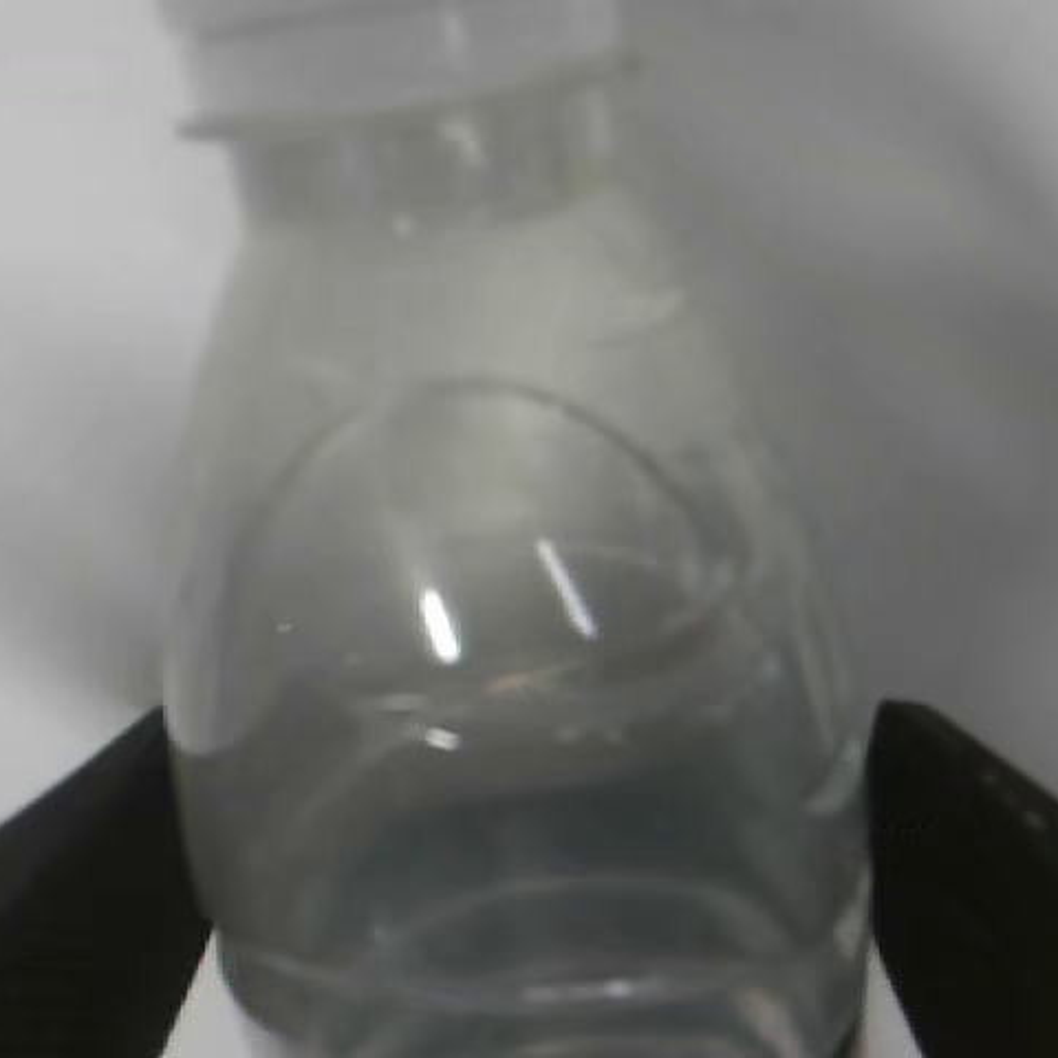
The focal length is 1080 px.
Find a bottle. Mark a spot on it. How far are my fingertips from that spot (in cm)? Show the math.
Where the fingertips would meet: pixel (541, 809), depth ≈ 12.0 cm
Bottle: pixel (512, 717), depth ≈ 12.5 cm
Forward = object depth - fingertip depth = 12.5 - 12.0 = 0.5 cm
Right of the fingertips ≈ -0.3 cm
Down from the fingertips ≈ -0.9 cm
Total distance = √(forward² + right² + down²) = √(0.5² + (-0.3)² + (-0.9)²) = 1.1 cm
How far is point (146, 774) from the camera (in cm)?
10.0
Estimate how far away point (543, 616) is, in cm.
12.3
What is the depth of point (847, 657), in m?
0.128
